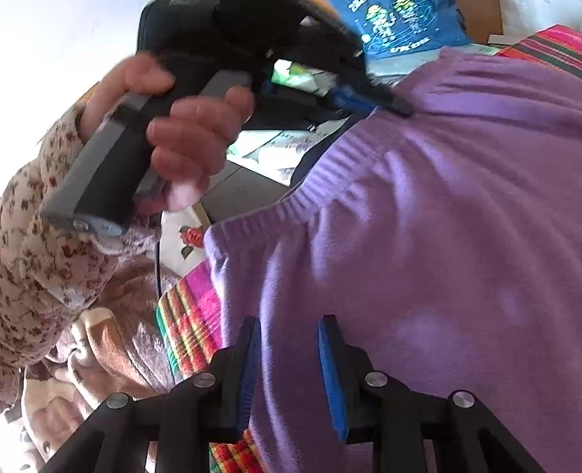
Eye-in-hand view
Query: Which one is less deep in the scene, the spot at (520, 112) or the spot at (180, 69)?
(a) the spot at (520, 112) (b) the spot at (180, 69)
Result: (b)
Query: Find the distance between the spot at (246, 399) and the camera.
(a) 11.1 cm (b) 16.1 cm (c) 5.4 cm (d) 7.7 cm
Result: (d)
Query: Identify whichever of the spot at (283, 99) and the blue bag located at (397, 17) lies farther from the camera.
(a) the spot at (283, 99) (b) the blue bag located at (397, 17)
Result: (b)
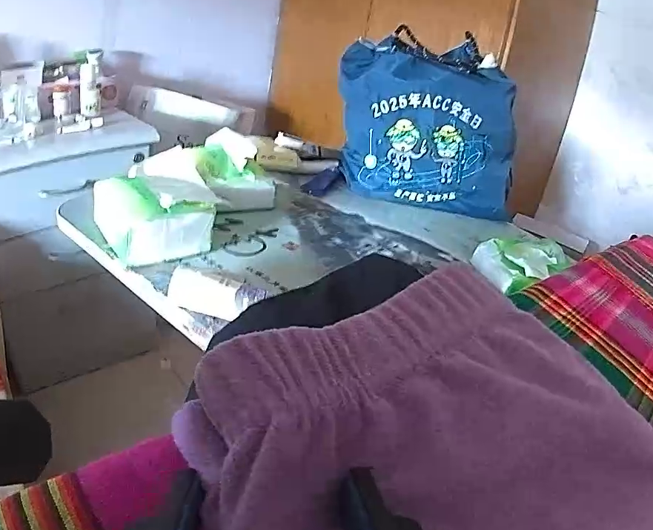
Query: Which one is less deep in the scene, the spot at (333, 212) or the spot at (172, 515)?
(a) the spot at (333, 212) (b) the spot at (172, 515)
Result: (b)
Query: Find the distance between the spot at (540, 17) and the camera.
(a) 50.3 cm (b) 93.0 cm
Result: (b)
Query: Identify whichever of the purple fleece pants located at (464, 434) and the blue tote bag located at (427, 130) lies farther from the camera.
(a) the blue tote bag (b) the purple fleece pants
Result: (a)
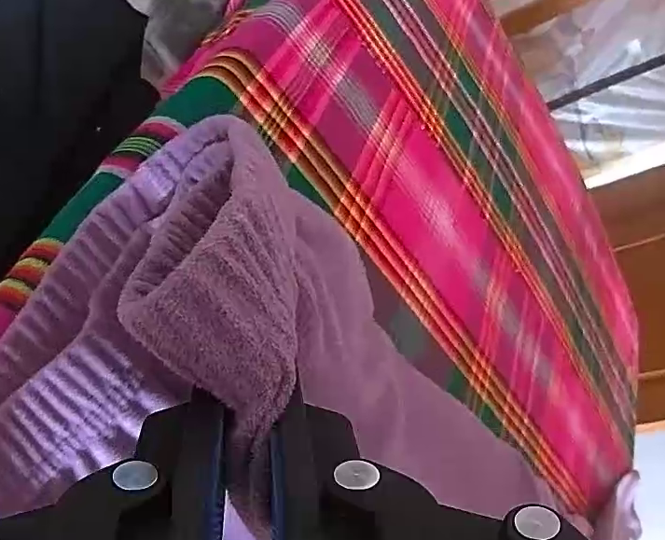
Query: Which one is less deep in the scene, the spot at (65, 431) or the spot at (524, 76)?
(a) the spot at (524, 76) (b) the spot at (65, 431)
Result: (b)
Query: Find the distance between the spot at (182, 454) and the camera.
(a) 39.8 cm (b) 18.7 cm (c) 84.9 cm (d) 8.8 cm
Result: (d)
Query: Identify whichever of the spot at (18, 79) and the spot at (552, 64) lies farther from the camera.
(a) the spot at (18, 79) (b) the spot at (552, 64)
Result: (b)
